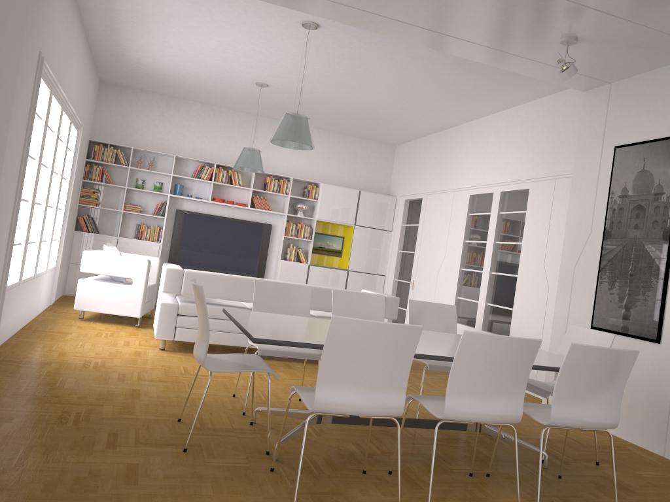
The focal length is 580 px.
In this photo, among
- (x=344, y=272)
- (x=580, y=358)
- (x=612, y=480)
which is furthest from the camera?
(x=344, y=272)

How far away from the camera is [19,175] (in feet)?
15.7

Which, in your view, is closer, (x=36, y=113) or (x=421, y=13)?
(x=421, y=13)

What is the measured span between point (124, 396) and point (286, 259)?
246 inches

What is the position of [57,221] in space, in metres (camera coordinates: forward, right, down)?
(7.67, -3.66, -0.23)

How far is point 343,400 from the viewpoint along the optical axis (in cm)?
276

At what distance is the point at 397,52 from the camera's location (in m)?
6.31

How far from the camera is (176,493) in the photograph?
8.83 ft

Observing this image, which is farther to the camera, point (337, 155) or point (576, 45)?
point (337, 155)

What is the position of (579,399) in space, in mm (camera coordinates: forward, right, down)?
(3195, 1346, 887)

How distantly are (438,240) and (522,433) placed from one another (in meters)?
4.59

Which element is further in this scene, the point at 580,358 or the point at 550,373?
the point at 550,373

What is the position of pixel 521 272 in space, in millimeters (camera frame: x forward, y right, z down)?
(6961, 2242, 401)

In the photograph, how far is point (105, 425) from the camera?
137 inches

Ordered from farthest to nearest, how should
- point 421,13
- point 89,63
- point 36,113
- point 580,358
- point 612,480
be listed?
point 89,63 > point 36,113 > point 421,13 > point 612,480 > point 580,358

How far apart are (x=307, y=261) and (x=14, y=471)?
25.6 ft

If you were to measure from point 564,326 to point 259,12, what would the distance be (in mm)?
4416

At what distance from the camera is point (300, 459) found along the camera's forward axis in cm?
273

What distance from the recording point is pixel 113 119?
9.58m

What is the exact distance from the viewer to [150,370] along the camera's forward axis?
16.4 ft

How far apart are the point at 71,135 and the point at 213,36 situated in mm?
2528

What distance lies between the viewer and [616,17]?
4.44m

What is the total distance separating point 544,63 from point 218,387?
4.22 m
